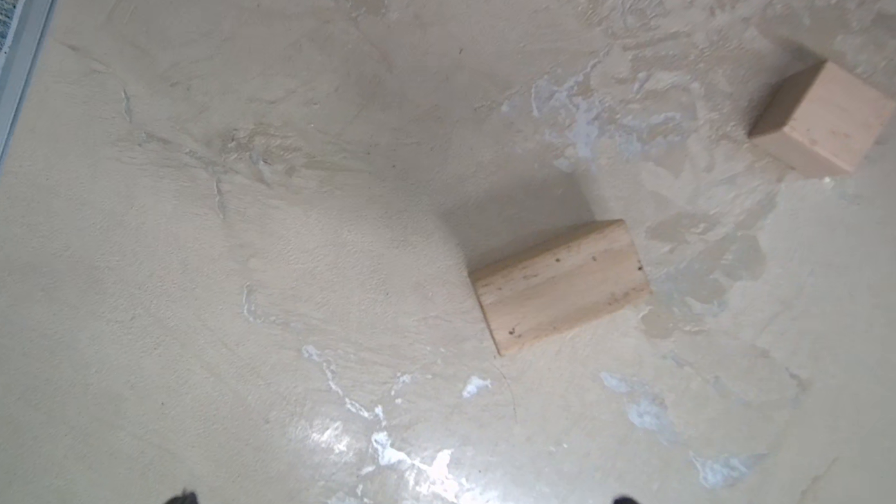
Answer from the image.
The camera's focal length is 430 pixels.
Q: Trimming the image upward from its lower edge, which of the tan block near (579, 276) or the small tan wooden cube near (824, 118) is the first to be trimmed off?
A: the tan block
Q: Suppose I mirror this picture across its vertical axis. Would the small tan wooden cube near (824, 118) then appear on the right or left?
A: left
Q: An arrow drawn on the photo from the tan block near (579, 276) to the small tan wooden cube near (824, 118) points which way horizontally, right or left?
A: right
